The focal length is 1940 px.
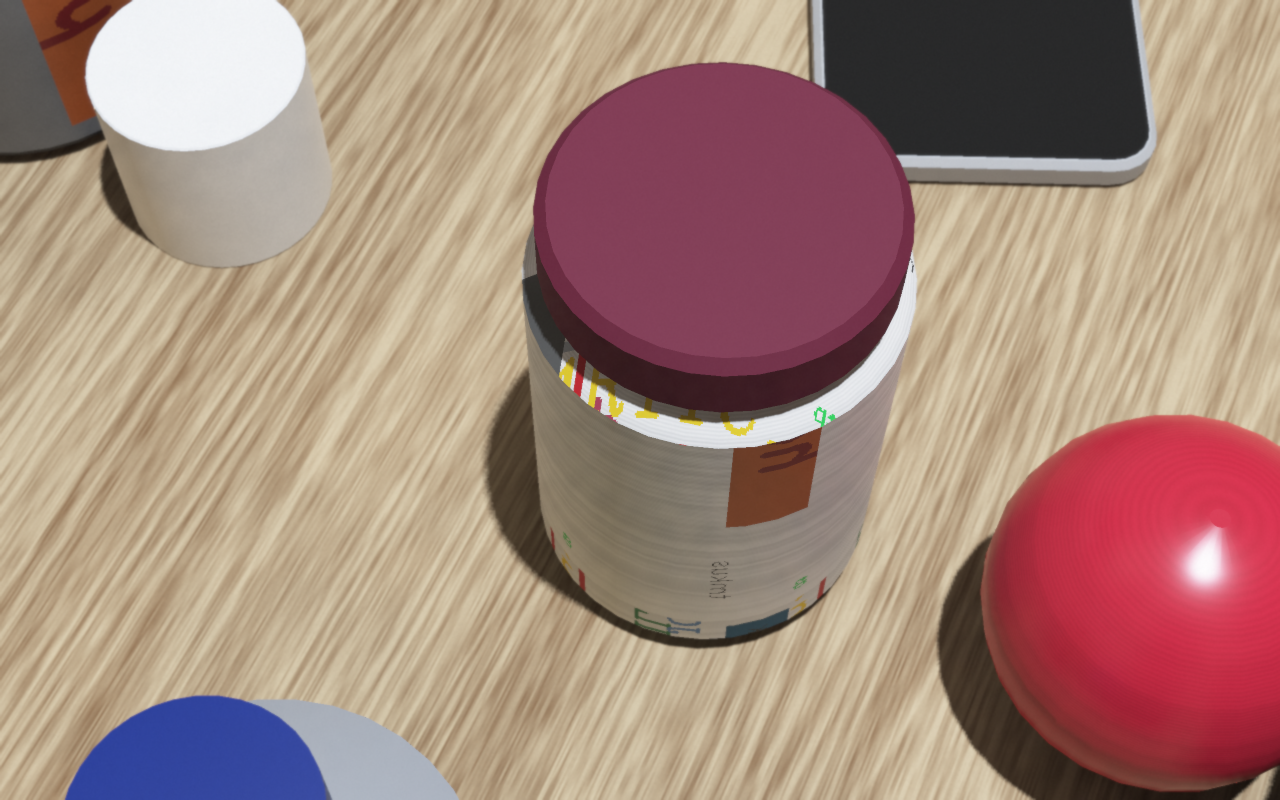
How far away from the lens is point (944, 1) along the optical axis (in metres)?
0.448

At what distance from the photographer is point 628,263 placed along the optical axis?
298 millimetres

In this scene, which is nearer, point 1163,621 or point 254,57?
point 1163,621

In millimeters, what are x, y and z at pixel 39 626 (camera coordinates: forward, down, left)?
(379, 44, 117)

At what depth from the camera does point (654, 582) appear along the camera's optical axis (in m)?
0.354

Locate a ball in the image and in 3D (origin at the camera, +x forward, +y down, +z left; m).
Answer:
(1145, 602), at (0.316, 0.033, -0.082)

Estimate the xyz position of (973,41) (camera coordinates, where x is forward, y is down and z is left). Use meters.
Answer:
(0.443, -0.082, -0.076)

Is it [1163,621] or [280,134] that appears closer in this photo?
[1163,621]

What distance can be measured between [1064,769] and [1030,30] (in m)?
0.173

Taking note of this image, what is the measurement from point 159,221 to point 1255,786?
0.248m

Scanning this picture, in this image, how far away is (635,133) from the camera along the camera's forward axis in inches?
12.23

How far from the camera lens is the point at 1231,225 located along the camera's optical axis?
1.404 ft

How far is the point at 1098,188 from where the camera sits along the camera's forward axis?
43.3cm

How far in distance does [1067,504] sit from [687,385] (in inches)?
3.03

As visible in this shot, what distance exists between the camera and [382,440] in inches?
15.75

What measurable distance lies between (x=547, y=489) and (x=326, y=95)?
0.431 feet

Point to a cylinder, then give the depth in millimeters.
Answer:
[212,126], 387 millimeters

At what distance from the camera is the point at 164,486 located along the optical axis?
15.53 inches

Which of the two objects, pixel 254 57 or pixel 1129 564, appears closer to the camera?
pixel 1129 564
